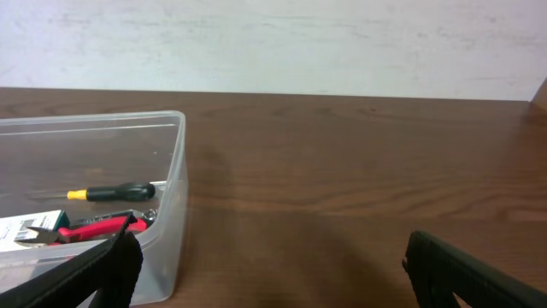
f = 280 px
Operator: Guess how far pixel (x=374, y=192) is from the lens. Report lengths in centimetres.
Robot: 35.7 centimetres
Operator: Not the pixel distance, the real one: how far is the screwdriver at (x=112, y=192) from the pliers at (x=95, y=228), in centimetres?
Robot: 6.9 centimetres
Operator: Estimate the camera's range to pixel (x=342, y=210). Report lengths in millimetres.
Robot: 331 millimetres
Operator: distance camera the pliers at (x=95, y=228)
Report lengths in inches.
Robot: 10.4 inches
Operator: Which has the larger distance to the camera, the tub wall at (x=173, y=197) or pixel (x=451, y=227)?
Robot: Pixel (x=451, y=227)
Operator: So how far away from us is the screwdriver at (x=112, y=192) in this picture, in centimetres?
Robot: 32.6 centimetres
